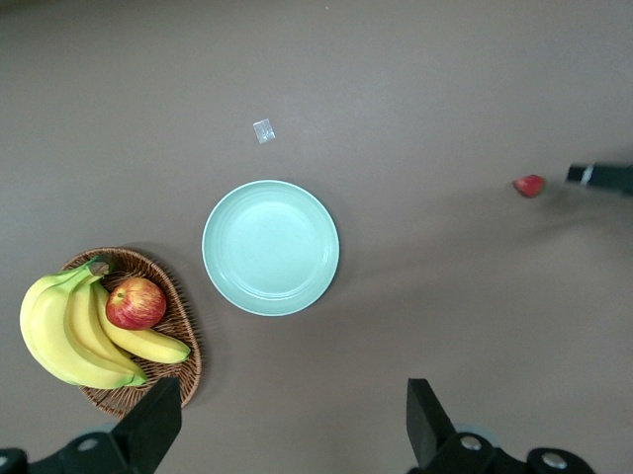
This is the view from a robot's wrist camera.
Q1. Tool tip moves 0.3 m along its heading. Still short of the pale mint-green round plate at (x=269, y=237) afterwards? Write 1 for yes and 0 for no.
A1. 1

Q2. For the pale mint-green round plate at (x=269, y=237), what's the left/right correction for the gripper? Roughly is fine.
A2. From here, 6 cm left.

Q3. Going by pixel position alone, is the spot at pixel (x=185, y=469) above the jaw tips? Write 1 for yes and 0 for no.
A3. 0.

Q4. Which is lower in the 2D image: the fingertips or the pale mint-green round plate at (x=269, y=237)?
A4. In the 2D image, the fingertips appear lower than the pale mint-green round plate at (x=269, y=237).

